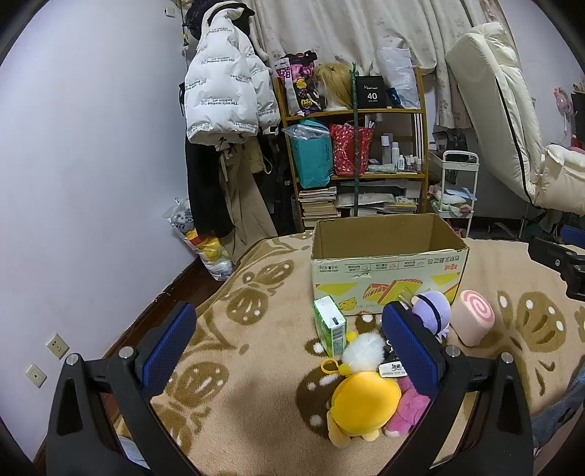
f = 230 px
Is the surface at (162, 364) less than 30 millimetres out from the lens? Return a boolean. False
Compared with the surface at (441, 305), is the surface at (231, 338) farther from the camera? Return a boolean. True
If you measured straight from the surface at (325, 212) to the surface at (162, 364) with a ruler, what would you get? 1135 millimetres.
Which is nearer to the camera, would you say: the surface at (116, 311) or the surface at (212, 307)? The surface at (212, 307).
